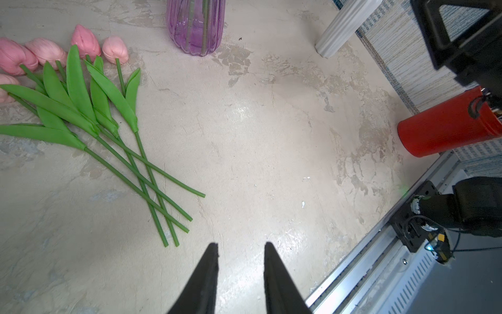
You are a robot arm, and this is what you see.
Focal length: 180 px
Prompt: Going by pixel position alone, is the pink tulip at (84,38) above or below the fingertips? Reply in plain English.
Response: In the image, the pink tulip at (84,38) is above the fingertips.

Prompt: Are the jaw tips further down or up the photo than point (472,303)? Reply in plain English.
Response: The jaw tips are further up in the photo.

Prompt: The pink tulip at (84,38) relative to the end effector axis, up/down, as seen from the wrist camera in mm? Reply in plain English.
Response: That's 111 millimetres up, gripper frame.

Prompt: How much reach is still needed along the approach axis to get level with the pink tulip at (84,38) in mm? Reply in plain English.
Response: I'd say 240 millimetres.

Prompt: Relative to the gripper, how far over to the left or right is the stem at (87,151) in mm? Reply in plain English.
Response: Best guess: 210 millimetres left.

